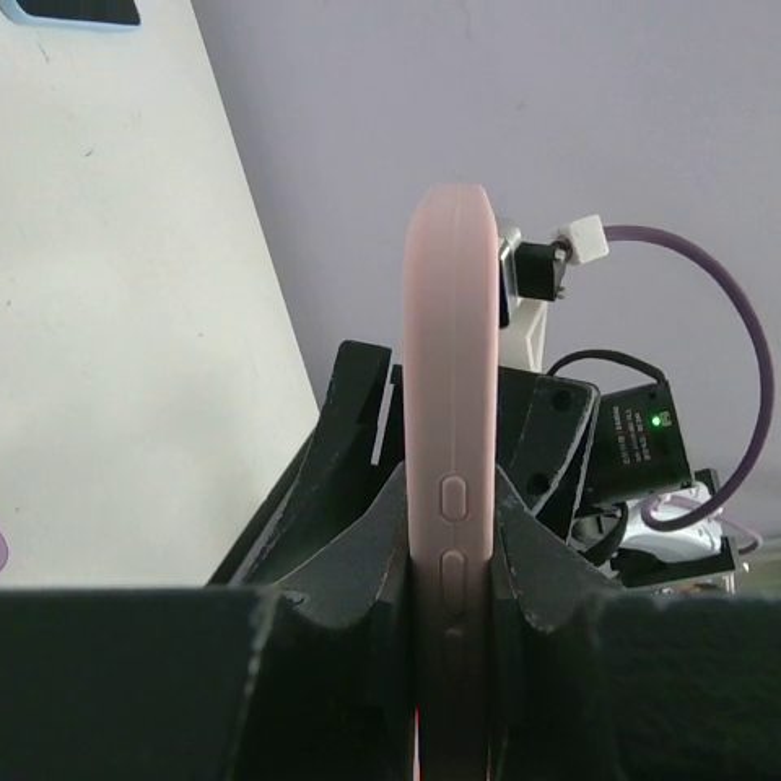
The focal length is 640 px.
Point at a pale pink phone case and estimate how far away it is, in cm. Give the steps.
Location: (451, 375)
Edge pixels: (406, 481), (494, 483)
Size in the image = sqrt((494 - 406)^2 + (483 - 481)^2) = 88 px
Real size ≈ 1.1 cm
Depth = focal length * real size / size in the image = 640 * 1.1 / 88 = 8.0 cm
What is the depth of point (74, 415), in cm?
41.4
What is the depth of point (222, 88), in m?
0.758
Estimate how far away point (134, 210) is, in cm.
51.8
